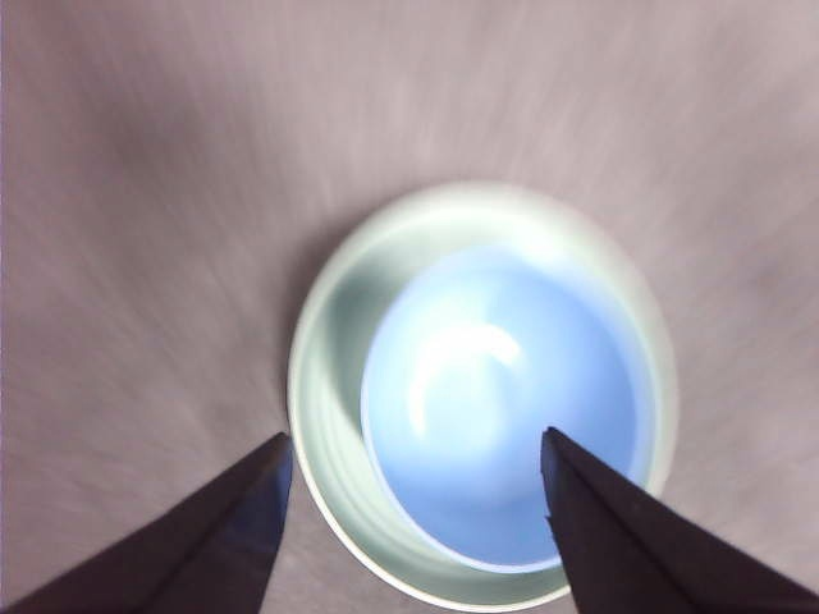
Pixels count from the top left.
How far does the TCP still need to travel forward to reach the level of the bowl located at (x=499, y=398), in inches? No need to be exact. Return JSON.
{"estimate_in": 7}

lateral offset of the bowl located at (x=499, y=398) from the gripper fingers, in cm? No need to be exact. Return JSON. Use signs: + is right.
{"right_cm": 4}

